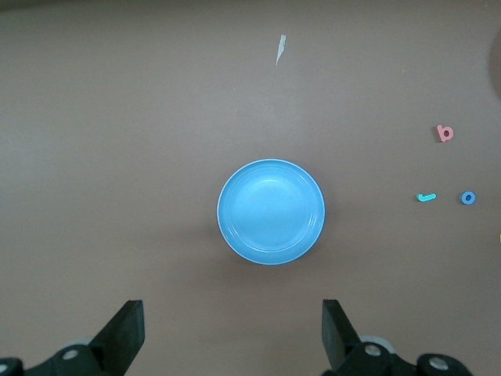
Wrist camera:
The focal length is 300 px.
Q: I'm curious how wide the blue plate is. Give it in cm. A rough figure will do. Return JSON.
A: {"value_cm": 20}
Q: Tell me the distance from the viewpoint to the blue plate. Give it in cm. A rough figure will do. Return JSON.
A: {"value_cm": 57}
